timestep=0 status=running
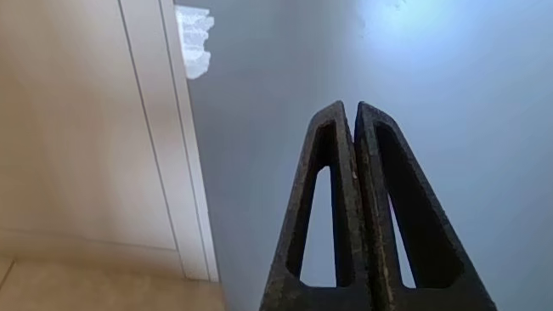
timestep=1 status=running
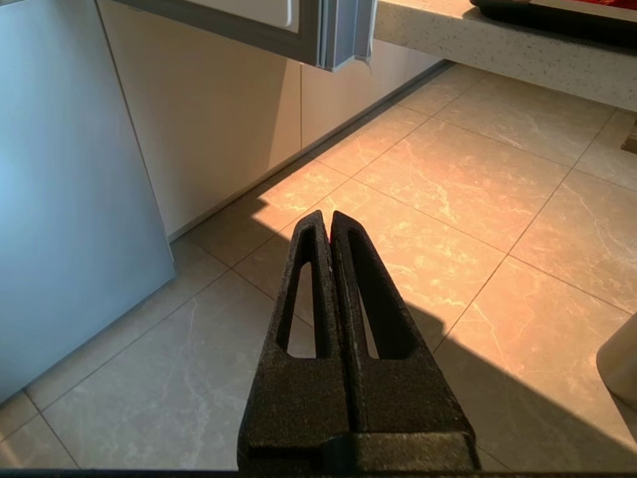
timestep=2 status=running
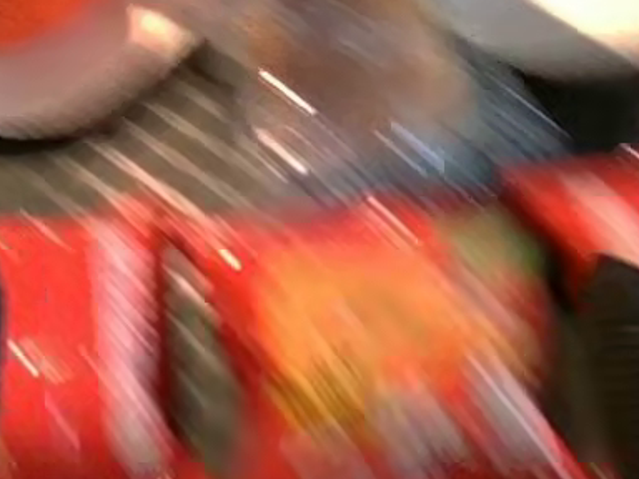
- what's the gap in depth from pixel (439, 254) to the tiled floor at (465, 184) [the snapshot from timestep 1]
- About 25.0 cm.
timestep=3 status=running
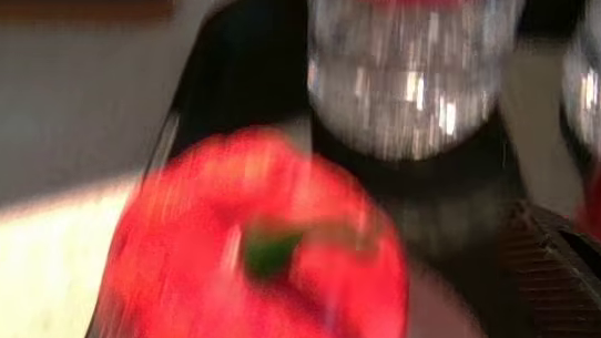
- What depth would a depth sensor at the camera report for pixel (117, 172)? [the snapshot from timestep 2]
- 33.8 cm from the camera.
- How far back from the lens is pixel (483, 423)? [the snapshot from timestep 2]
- The depth is 24.5 cm.
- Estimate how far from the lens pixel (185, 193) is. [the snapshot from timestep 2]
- Maybe 33.1 cm.
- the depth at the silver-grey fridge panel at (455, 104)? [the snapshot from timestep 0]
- The depth is 60.6 cm.
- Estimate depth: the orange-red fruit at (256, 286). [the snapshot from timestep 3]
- Roughly 16.0 cm from the viewpoint.
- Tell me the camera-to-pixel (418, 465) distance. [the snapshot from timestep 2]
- Roughly 24.2 cm from the viewpoint.
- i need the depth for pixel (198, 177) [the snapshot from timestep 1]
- 123.0 cm.
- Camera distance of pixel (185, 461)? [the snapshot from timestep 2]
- Roughly 26.6 cm.
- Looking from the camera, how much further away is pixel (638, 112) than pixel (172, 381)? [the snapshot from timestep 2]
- Pixel (638, 112) is 4.3 cm farther back.
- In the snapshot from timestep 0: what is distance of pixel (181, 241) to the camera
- I'd estimate 103.9 cm.
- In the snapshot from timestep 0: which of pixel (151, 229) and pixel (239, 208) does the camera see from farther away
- The farther one is pixel (151, 229).
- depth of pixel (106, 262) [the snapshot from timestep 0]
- Around 112.3 cm.
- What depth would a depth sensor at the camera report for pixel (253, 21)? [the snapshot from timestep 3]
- Its depth is about 30.8 cm.
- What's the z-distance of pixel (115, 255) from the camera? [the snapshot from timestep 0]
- I'd say 110.4 cm.
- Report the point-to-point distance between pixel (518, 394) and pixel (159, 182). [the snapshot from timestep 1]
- My estimate is 102.8 cm.
